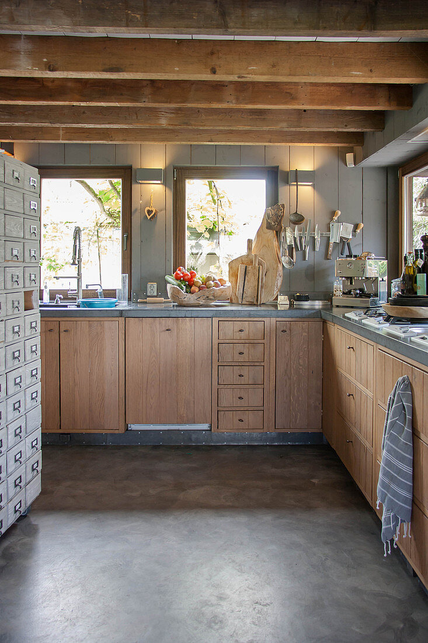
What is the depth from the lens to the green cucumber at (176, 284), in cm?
380.1
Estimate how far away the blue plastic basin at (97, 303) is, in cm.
357.6
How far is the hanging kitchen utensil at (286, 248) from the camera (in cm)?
402.0
